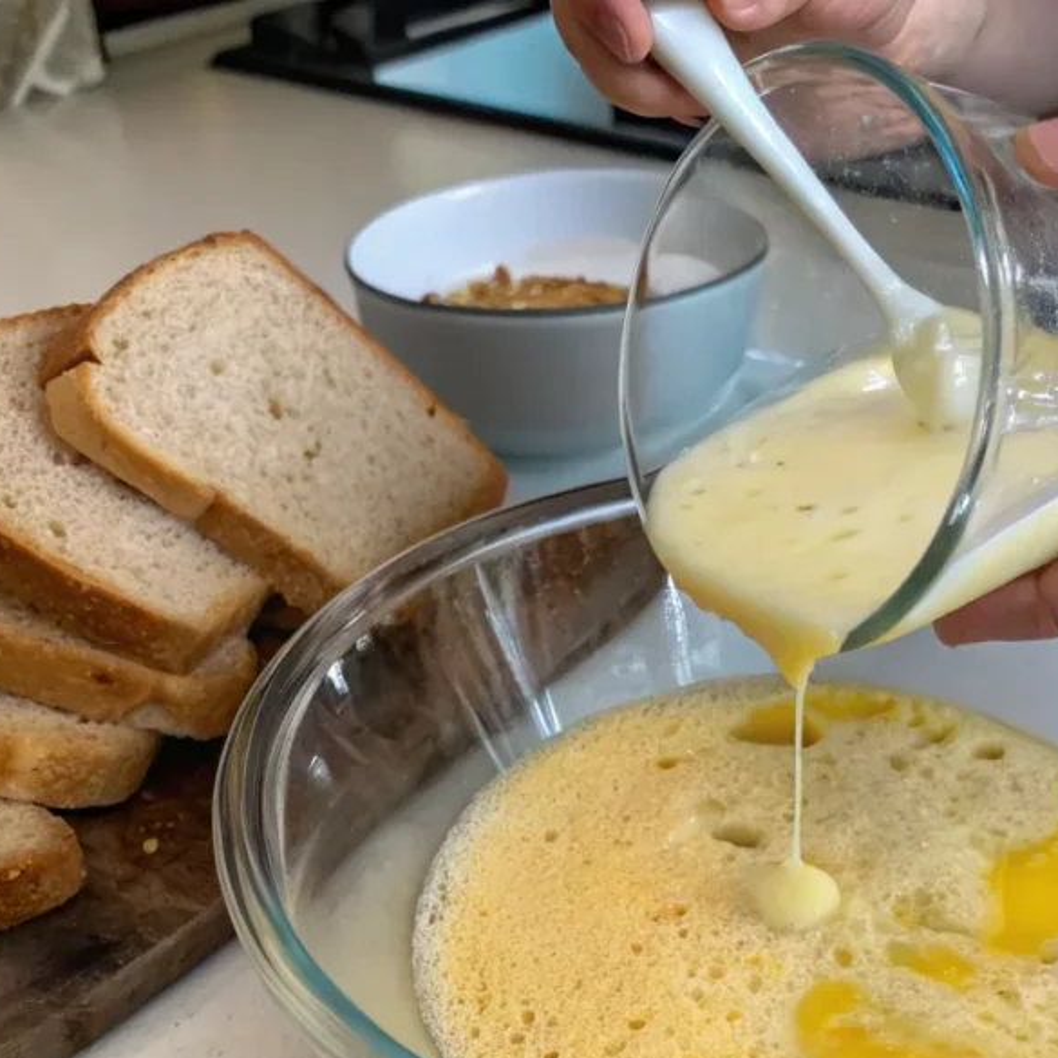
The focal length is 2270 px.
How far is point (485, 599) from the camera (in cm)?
52.5
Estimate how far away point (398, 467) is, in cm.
61.5
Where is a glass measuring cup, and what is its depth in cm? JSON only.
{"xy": [957, 261], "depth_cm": 47.2}
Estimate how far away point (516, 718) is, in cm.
53.1
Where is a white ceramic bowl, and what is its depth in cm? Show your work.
Pixel: (556, 348)
Edge pixels: (355, 295), (756, 310)
Size in the image = sqrt((756 - 355)**2 + (310 - 295)**2) = 401 px
True size ~ 11.2 cm
Depth = focal length * true size / size in the image = 2270 * 11.2 / 401 = 63.4 cm
